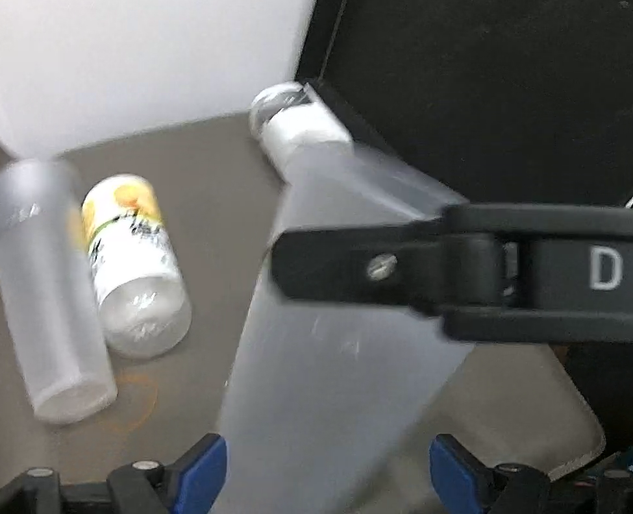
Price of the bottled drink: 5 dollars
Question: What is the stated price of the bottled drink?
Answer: The stated price of the bottled drink is 5 dollars.

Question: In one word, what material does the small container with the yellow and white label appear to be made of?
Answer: Plastic

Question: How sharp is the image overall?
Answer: The image is somewhat soft and blurry, with limited fine detail.

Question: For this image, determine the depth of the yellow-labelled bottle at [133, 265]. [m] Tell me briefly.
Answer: The z-distance from the camera to the yellow-labelled bottle at [133, 265] is 0.289 metres.

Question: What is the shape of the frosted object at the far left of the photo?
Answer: It is roughly cylindrical.

